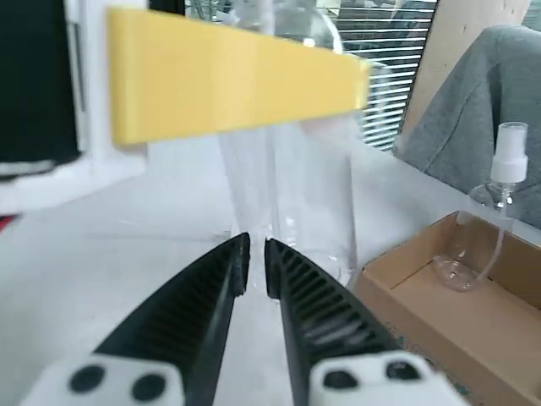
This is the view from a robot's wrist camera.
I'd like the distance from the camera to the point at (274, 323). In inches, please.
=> 12.2 in
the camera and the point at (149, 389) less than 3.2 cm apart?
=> no
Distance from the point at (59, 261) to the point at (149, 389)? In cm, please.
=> 33.1 cm
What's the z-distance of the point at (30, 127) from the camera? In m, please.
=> 0.072 m
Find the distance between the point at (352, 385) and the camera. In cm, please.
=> 7.4 cm
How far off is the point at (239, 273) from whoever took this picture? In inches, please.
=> 4.9 in
